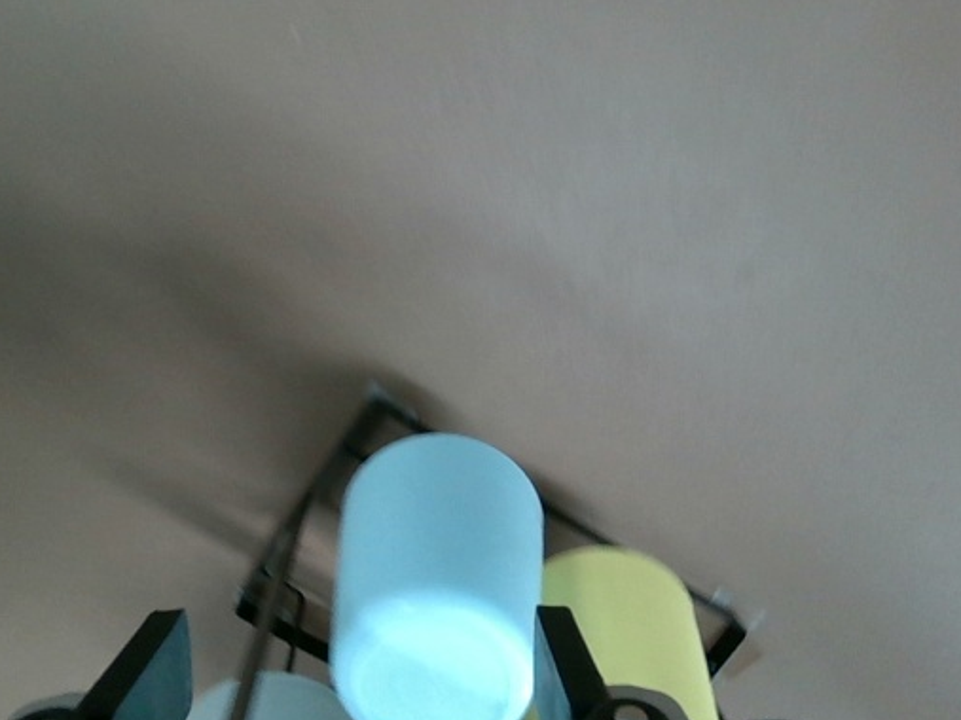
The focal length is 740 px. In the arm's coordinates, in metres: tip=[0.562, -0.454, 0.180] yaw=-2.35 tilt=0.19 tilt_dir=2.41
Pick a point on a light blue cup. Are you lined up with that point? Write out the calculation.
Light blue cup: at (438, 567)
Where the gripper would land: (377, 453)
Error right in the image ≈ 0.019 m
Error up in the image ≈ -0.012 m
Image right, in the arm's axes = (cos(yaw), sin(yaw)) = (cos(-2.35), sin(-2.35)) = (-0.703, -0.711)
Image up, in the arm's axes = (-sin(yaw), cos(yaw)) = (0.711, -0.703)
Move = error right × image right + error up × image up = 0.019 × (-0.703, -0.711) + (-0.012) × (0.711, -0.703) = (-0.022, -0.005) m
Goal = tip + move = (0.562, -0.454) + (-0.022, -0.005) = (0.540, -0.459) m
Distance to move = √((-0.022)² + (-0.005)²) = 0.023 m
Lined up (within 0.02 m)? 0.023 ≥ 0.02, so no
